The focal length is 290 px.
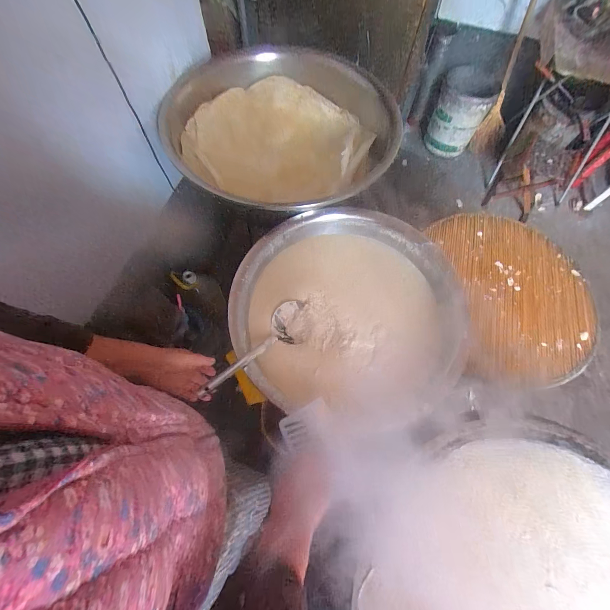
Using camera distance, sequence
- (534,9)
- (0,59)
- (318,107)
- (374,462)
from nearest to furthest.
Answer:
(374,462) < (0,59) < (318,107) < (534,9)

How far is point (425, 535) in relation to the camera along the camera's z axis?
0.462 m

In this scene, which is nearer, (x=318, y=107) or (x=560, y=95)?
(x=318, y=107)

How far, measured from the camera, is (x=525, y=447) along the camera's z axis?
529mm

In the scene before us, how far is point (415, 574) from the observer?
44.4 cm

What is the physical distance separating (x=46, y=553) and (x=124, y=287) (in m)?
0.840

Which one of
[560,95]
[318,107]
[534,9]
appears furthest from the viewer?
[560,95]

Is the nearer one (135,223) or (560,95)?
(135,223)

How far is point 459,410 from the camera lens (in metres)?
0.578

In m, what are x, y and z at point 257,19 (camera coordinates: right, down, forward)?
(-0.307, -1.875, 1.953)

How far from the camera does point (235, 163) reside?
3.226ft

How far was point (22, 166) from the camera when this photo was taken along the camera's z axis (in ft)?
2.458

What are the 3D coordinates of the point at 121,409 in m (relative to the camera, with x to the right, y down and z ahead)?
(-0.160, 0.092, 0.258)

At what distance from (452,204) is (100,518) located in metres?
1.983

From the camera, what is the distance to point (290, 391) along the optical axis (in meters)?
0.612

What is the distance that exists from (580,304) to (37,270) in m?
1.707

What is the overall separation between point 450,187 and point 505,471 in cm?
166.8

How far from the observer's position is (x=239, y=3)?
1888 millimetres

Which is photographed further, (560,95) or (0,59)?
(560,95)

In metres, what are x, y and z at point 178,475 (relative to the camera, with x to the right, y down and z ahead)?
(-0.121, 0.163, 0.279)

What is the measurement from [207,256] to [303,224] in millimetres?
488

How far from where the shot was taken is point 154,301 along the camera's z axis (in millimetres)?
885

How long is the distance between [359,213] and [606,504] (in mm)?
777
